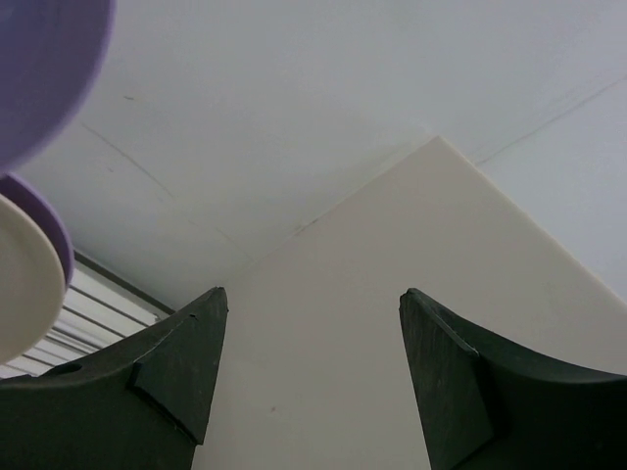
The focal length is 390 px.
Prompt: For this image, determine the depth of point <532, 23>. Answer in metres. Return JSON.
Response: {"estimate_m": 0.528}

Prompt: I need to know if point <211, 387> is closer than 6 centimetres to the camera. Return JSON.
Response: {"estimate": false}

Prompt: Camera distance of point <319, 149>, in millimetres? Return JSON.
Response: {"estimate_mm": 589}

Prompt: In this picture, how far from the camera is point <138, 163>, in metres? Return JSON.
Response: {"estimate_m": 0.542}

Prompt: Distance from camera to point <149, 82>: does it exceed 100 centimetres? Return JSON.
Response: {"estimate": false}

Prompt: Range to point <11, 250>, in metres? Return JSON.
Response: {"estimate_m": 0.279}

